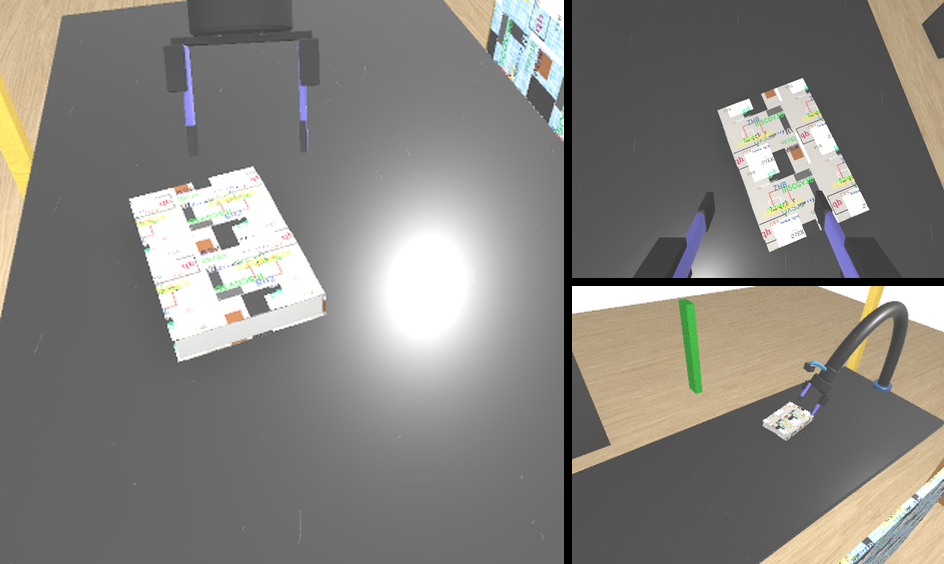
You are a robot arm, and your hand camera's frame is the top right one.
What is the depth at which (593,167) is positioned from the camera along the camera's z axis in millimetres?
255

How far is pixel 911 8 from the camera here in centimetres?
139.4

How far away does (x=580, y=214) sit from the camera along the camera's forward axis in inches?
9.52

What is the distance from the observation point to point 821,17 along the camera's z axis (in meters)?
0.295

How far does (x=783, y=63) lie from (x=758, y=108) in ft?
0.320

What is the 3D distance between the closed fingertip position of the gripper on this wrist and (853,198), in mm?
117

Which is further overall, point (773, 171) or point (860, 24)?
point (860, 24)

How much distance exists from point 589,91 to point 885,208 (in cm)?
45.6

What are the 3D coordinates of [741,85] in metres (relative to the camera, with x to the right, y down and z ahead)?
(-0.025, -0.082, 0.274)

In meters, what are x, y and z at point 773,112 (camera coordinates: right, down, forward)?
(0.020, -0.035, 0.234)

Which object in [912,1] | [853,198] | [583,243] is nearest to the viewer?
[853,198]

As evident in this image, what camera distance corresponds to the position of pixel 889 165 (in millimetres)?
240

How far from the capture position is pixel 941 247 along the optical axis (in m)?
0.217

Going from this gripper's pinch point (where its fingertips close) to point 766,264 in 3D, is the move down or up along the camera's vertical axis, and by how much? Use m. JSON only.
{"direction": "down", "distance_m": 0.099}

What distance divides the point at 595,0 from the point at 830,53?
1.374ft

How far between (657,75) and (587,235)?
0.786ft

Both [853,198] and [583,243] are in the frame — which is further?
[583,243]

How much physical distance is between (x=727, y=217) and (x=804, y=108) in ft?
0.565

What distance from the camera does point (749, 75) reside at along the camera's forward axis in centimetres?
27.7

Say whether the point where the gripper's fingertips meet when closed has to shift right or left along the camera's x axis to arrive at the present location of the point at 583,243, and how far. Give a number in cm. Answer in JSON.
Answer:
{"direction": "left", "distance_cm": 22.9}

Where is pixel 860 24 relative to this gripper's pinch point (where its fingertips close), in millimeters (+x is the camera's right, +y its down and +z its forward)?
(158, -238, 133)

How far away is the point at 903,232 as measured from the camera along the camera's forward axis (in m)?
0.222

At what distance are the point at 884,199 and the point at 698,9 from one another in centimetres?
40.6

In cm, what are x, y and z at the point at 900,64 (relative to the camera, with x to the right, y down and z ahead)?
(101.4, -52.9, 129.5)

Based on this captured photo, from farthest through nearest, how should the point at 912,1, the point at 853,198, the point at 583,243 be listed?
the point at 912,1
the point at 583,243
the point at 853,198

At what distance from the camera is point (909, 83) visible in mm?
1261
